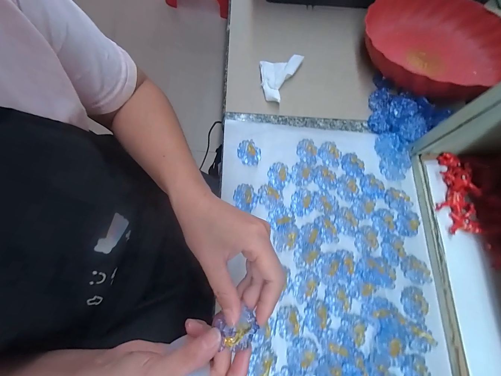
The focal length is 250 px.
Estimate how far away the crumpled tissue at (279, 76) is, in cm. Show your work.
Edge pixels: (303, 56), (266, 100)
Real span ≈ 9.1 cm
Span in the image = √((303 − 266)² + (100 − 56)²) = 57 px
Depth = focal length × real span ÷ span in the image = 250 × 9.1 ÷ 57 = 39.9 cm
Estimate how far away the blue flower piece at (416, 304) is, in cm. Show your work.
Edge pixels: (406, 287), (422, 321)
Real span ≈ 4.7 cm
Span in the image = √((422 − 406)² + (321 − 287)²) = 38 px
Depth = focal length × real span ÷ span in the image = 250 × 4.7 ÷ 38 = 30.9 cm
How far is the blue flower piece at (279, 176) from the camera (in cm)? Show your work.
Edge pixels: (278, 162), (278, 190)
Real span ≈ 4.0 cm
Span in the image = 190 − 162 = 28 px
Depth = focal length × real span ÷ span in the image = 250 × 4.0 ÷ 28 = 35.7 cm
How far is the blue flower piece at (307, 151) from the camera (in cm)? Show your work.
Edge pixels: (306, 138), (306, 163)
Real span ≈ 3.6 cm
Span in the image = 163 − 138 = 25 px
Depth = focal length × real span ÷ span in the image = 250 × 3.6 ÷ 25 = 36.0 cm
